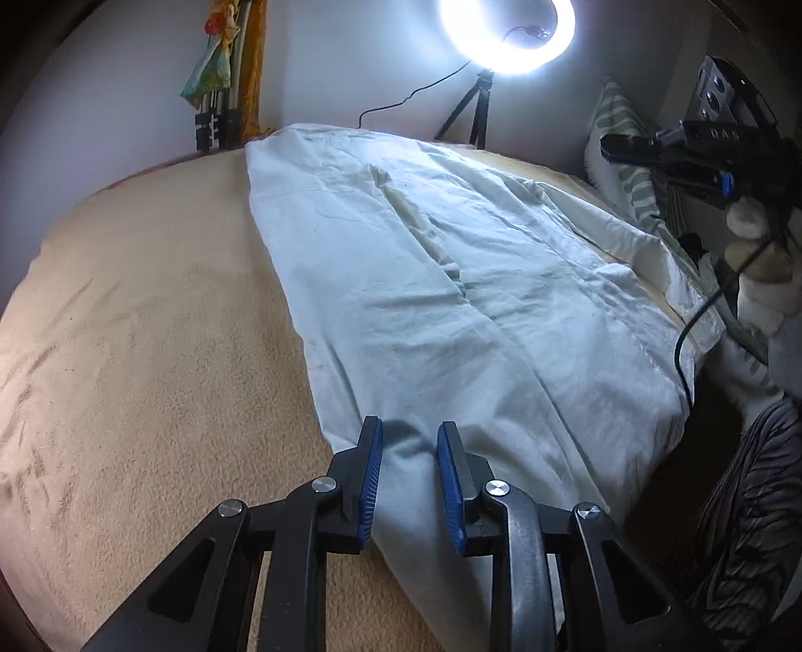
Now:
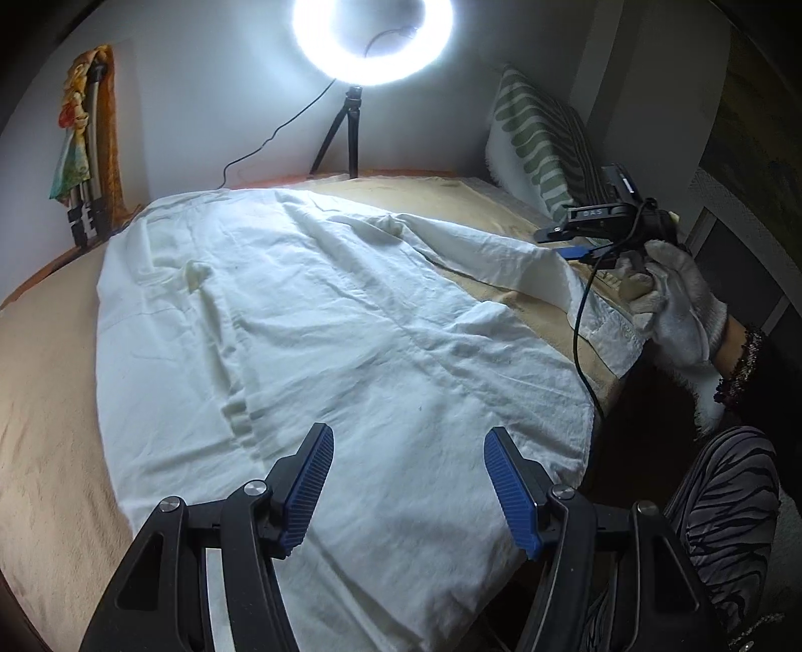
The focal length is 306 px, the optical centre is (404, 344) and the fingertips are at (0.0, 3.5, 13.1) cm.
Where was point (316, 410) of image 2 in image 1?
[519, 294]
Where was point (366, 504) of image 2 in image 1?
[579, 366]
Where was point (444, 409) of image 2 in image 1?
[606, 322]
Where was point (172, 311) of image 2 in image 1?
[360, 193]
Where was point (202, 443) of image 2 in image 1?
[429, 292]
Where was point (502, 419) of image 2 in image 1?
[641, 342]
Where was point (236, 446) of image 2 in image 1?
[465, 301]
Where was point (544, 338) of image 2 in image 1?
[655, 302]
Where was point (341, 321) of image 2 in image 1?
[518, 242]
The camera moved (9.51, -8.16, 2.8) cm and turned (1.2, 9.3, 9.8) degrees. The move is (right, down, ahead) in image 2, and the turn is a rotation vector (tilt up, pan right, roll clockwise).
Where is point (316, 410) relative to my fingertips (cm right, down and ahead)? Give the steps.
Match in image 1: (519, 294)
Lens distortion: too large to triangulate
Depth: about 18.1 cm
Right of the camera: about -5.4 cm
Down from the camera: about 4.1 cm
Offset = (right, down, depth) - fingertips = (-5.4, 4.1, 18.1) - (0.0, 3.5, 13.1) = (-5.4, 0.6, 5.0) cm
Between the fingers? no
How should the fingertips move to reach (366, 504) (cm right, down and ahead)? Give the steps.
Match in image 1: (579, 366)
Lens distortion: too large to triangulate
Depth: about 14.3 cm
Right of the camera: about -2.0 cm
Down from the camera: about 8.4 cm
Offset = (right, down, depth) - fingertips = (-2.0, 8.4, 14.3) - (0.0, 3.5, 13.1) = (-2.0, 4.9, 1.2) cm
Between the fingers? no
